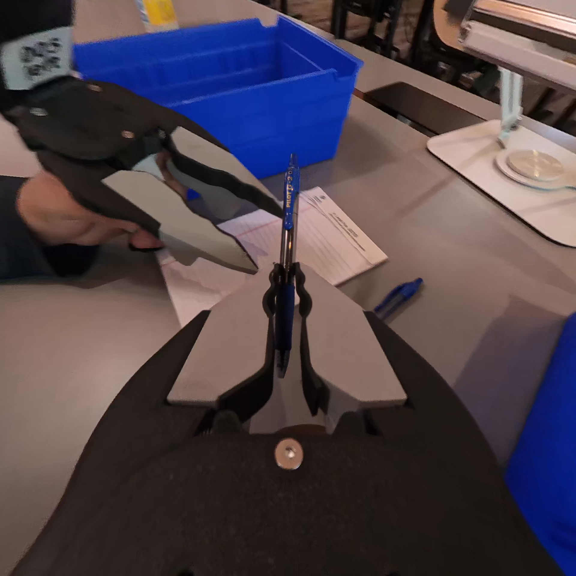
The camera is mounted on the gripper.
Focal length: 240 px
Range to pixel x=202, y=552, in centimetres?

3.8

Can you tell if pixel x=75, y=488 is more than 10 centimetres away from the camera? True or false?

false

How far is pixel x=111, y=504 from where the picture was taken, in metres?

0.043

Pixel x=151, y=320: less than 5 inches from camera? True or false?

false

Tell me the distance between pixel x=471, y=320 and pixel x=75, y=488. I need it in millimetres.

259

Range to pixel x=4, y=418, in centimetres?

17.5

